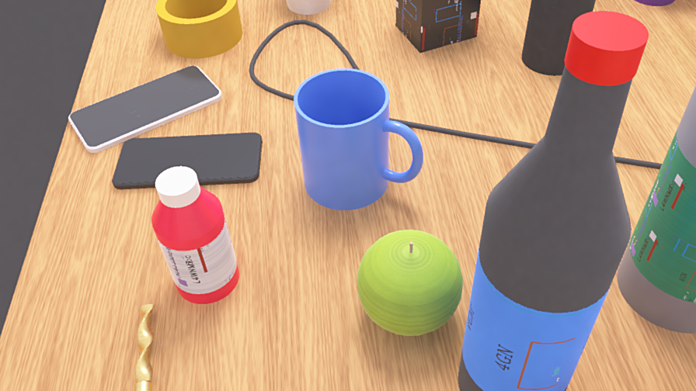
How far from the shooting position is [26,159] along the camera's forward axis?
5.307ft

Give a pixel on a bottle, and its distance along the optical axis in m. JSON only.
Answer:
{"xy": [194, 237], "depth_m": 0.488}

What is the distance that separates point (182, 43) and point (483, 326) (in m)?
0.543

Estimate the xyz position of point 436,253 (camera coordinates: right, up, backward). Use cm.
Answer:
(6.5, -4.3, -48.2)

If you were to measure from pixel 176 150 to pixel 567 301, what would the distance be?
0.447 meters

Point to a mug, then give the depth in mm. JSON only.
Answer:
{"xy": [349, 150], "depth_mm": 560}

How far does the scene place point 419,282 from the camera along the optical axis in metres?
0.468

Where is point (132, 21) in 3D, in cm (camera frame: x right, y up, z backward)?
(-28.4, 23.0, -86.2)

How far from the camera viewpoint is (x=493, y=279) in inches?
14.31

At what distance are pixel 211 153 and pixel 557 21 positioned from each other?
1.278 ft

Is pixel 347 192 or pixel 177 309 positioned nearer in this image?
pixel 177 309

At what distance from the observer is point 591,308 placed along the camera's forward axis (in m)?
0.358

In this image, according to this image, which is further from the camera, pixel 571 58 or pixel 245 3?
pixel 245 3

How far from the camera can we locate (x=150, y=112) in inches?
28.14

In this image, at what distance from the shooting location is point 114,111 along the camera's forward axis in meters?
0.718

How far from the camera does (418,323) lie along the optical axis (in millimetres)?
476

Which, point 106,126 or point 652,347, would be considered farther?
point 106,126

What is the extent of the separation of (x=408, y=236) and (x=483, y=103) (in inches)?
10.89

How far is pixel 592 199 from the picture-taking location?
0.311 metres
